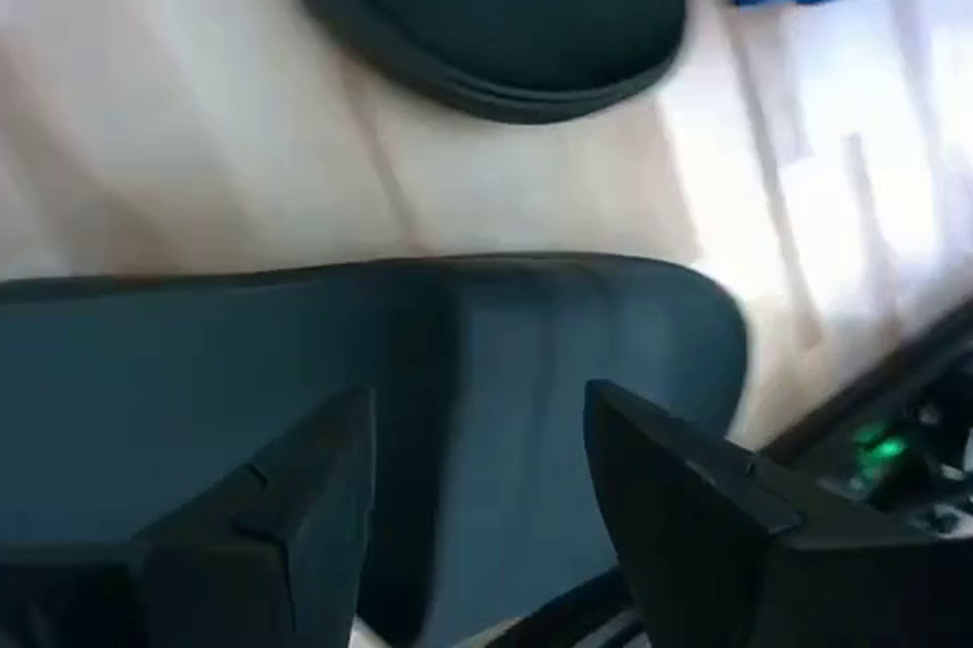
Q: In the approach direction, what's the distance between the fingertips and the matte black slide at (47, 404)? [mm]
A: 20 millimeters
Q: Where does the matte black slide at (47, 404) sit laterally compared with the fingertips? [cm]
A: Left: 9.3 centimeters
